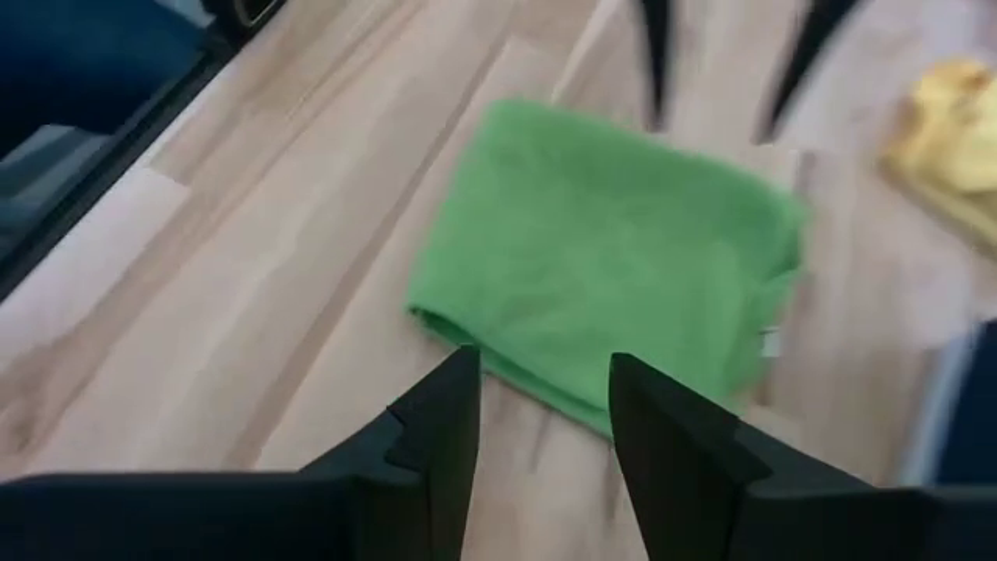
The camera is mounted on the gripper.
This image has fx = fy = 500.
[request] The towel less wide than 0.09 meters?
[reply] No
[request] What's the camera's distance to the towel?
[reply] Approximately 0.290 meters
